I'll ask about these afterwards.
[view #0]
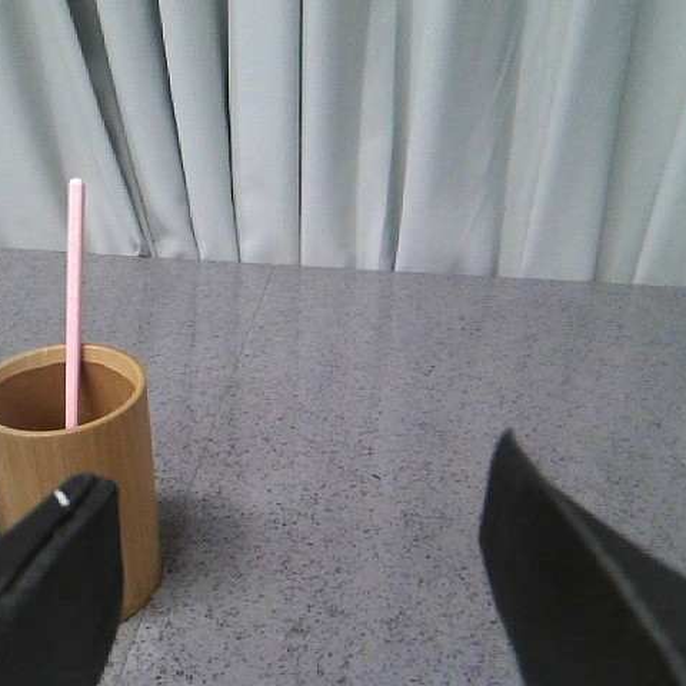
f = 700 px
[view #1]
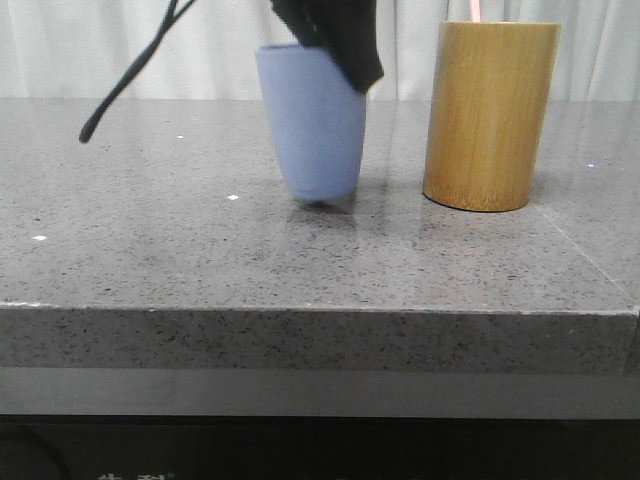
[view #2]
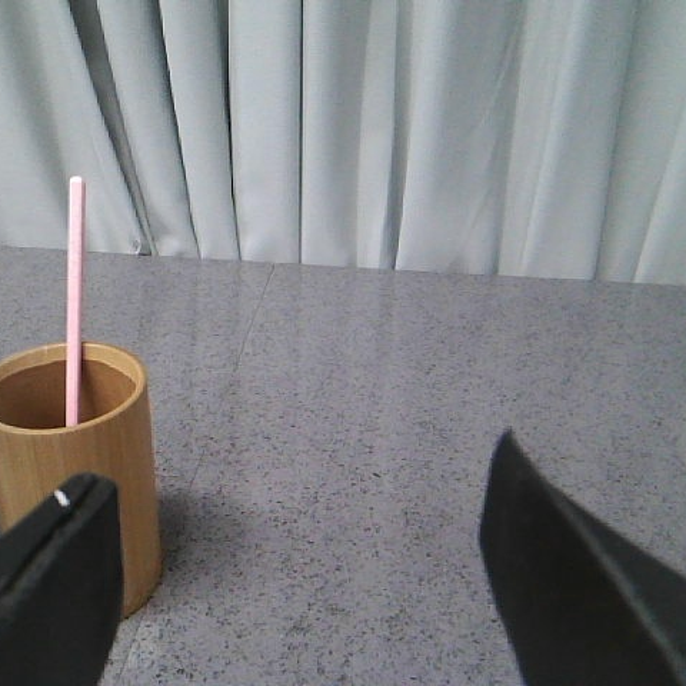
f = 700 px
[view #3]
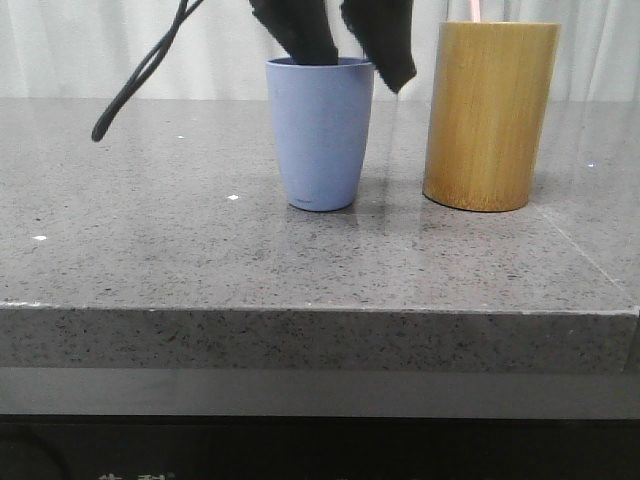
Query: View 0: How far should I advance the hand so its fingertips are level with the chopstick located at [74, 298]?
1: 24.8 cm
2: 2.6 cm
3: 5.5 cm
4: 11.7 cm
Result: 1
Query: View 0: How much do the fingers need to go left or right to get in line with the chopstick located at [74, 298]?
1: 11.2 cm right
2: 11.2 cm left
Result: 2
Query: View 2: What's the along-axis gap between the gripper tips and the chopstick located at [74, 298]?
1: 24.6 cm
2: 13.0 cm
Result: 1
